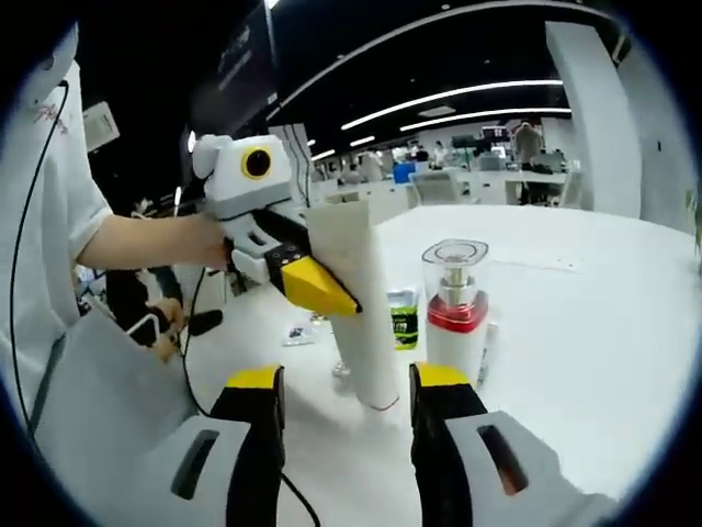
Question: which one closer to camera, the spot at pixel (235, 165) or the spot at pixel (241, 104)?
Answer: the spot at pixel (235, 165)

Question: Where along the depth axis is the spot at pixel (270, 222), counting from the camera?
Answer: approx. 18.7 cm

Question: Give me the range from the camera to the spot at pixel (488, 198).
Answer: approx. 190.4 cm

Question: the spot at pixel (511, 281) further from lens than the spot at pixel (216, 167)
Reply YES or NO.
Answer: YES

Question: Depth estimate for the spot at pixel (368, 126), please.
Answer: approx. 522.5 cm

